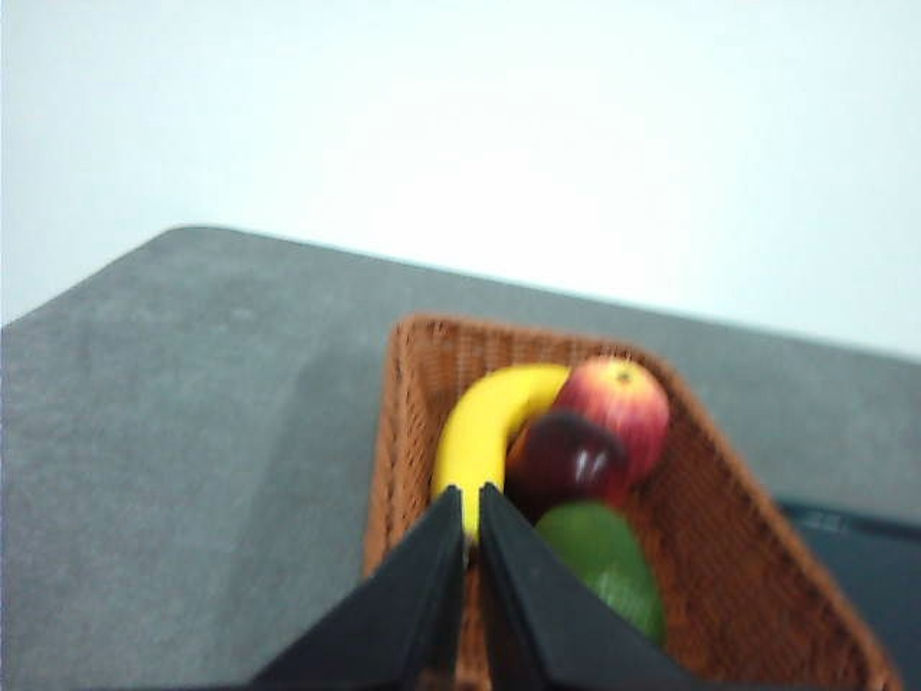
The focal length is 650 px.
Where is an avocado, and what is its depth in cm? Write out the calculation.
Location: (608, 559)
Edge pixels: (559, 506), (664, 611)
Apparent span = sqrt((664 - 559)^2 + (611 - 506)^2) = 148 px
Real span: about 5.9 cm
Distance = focal length * real span / apparent span = 650 * 5.9 / 148 = 25.9 cm
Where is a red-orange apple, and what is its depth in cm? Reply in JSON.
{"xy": [619, 408], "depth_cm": 36.3}
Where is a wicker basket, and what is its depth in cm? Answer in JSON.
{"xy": [749, 547], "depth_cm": 31.1}
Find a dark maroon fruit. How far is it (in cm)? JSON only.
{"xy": [564, 458], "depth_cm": 32.1}
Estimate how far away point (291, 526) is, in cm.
33.2
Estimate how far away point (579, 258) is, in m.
0.741
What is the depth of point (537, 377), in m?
0.420
